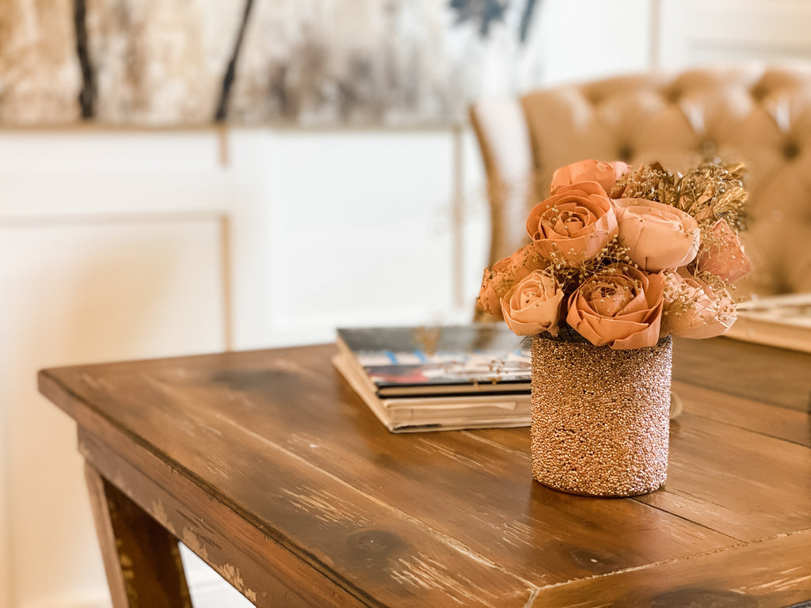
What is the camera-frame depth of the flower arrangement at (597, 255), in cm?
66.5
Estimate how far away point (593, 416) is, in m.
0.71
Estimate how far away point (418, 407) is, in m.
0.91
